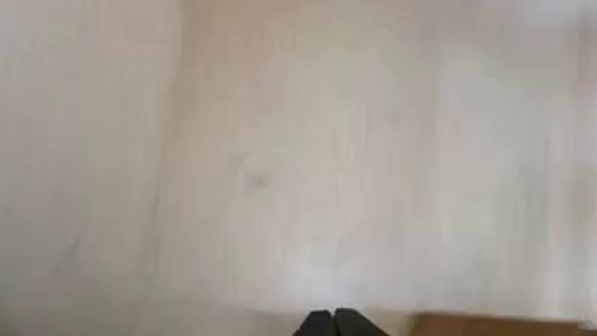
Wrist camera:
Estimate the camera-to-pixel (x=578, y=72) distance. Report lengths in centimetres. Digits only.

25.4

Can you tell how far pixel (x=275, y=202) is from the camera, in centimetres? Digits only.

13.4

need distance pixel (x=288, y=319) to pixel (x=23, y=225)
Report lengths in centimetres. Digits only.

6.4

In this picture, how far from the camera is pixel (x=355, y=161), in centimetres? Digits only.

15.4

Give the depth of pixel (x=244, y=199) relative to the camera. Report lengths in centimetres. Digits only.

12.8

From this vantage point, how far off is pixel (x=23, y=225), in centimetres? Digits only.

9.5

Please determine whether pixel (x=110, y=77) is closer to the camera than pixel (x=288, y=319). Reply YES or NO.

YES

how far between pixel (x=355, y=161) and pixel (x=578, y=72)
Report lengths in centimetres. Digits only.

15.1

